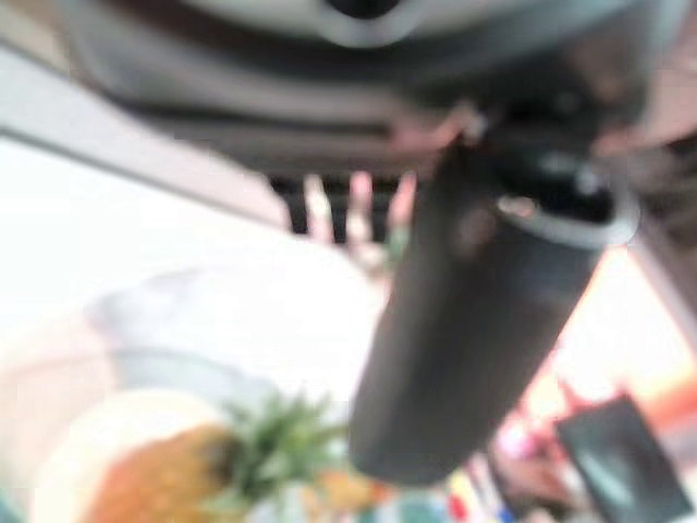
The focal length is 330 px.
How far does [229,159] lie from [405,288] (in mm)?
48

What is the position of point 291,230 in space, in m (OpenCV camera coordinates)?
(-0.028, -0.017, 0.127)

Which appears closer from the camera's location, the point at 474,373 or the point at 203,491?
the point at 474,373

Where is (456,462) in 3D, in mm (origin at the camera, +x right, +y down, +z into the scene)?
(24, 49, 84)

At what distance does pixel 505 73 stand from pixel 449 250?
27mm

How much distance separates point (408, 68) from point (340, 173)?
0.039 metres

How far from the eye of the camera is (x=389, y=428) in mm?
86

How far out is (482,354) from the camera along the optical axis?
0.203 ft

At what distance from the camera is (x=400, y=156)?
68 mm

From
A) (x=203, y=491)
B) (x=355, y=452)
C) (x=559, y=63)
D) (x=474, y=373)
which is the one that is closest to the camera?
(x=559, y=63)

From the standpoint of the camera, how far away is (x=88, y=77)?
0.049 metres

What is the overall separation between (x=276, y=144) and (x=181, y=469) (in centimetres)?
22.1

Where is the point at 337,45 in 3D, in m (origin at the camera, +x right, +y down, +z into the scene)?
(-0.003, -0.029, 0.041)

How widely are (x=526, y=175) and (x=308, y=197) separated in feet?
0.228

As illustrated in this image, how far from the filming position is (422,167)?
7.5 centimetres

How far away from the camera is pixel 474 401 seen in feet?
0.231

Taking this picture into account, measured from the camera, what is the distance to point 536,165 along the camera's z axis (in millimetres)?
56

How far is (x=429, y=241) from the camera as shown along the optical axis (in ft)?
0.204

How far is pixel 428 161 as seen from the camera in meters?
0.071

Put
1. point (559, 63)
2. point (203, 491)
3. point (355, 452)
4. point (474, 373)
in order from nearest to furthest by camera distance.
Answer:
point (559, 63) < point (474, 373) < point (355, 452) < point (203, 491)

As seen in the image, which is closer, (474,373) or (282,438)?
(474,373)

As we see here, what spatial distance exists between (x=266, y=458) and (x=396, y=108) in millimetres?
213
